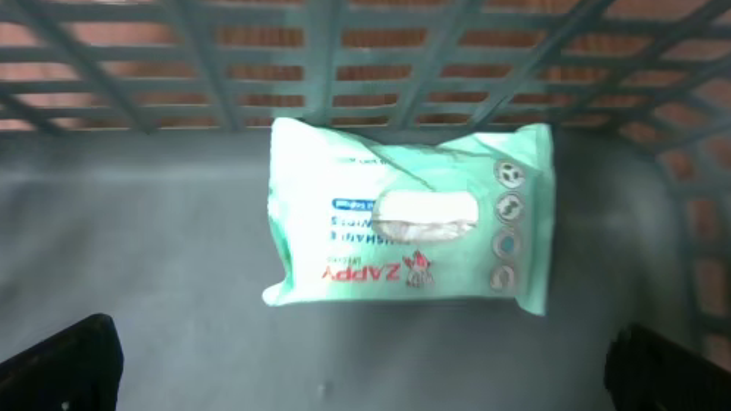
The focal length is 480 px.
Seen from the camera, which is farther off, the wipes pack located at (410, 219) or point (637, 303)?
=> point (637, 303)
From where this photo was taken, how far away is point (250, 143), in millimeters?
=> 220 millimeters
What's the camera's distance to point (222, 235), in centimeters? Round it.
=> 22 centimeters
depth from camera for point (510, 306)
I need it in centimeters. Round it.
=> 23 centimeters
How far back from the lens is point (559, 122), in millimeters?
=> 230 millimeters
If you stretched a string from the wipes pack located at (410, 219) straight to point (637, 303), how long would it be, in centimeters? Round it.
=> 13 centimeters
